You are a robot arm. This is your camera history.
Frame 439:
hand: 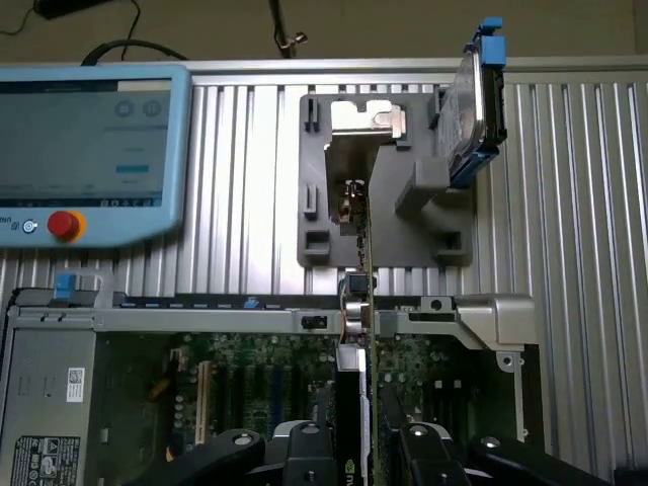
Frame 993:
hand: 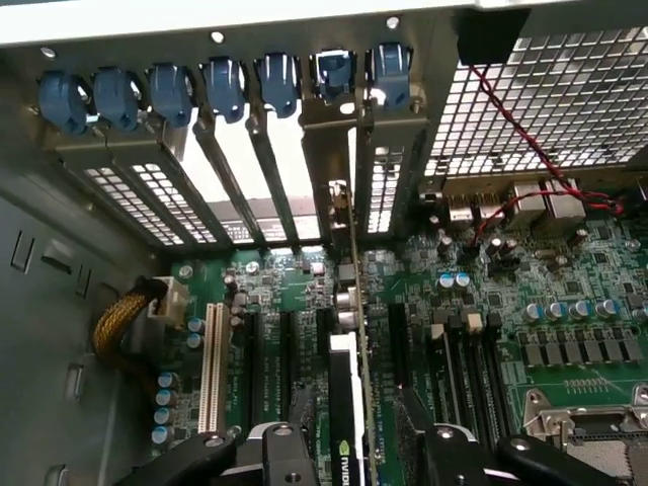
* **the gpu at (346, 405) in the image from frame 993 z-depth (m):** 0.14
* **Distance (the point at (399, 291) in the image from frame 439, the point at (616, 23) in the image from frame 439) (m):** 1.60
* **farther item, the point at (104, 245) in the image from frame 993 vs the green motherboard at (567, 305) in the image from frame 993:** green motherboard at (567, 305) in the image from frame 993
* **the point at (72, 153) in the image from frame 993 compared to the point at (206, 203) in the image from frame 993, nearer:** point at (72, 153) in the image from frame 993
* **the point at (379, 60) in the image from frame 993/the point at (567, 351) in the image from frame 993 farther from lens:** point at (567, 351) in the image from frame 993
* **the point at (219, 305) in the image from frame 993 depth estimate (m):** 0.22
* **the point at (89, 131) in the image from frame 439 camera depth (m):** 0.48
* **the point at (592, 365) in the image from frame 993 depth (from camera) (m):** 0.21
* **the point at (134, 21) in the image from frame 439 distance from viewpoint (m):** 1.48
